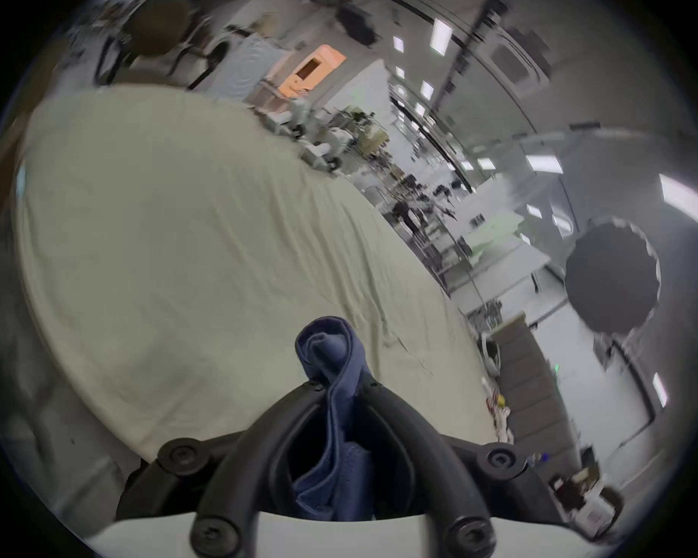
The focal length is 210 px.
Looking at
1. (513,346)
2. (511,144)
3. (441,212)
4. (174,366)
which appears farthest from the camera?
(511,144)

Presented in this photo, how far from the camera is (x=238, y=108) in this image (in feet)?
2.003

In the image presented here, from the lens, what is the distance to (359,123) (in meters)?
5.109

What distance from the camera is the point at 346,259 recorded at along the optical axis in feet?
1.638

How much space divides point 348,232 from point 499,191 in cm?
643.4

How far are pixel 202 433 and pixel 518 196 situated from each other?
7.242m

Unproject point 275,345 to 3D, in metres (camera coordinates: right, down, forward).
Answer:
(-0.088, 0.080, 0.240)

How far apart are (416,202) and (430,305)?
3.747 metres

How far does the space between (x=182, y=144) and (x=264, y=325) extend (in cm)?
40.7

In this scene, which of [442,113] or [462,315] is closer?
[462,315]

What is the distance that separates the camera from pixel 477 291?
305.4 centimetres

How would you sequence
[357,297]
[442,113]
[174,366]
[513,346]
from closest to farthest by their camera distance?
[174,366], [357,297], [513,346], [442,113]

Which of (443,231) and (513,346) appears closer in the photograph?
(513,346)

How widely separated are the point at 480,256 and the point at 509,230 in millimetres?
820

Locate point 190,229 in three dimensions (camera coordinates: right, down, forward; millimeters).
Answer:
(-210, -66, 229)

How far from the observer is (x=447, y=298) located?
1.145 m

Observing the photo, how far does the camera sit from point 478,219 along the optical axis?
521.9 cm

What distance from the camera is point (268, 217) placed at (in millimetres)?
373

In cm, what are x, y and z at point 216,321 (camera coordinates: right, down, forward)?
(-14.2, 4.6, 19.9)

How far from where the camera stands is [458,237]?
376.5 cm

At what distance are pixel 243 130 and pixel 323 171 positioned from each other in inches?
14.72

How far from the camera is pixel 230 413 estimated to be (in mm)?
154

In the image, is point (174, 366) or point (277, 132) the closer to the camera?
point (174, 366)
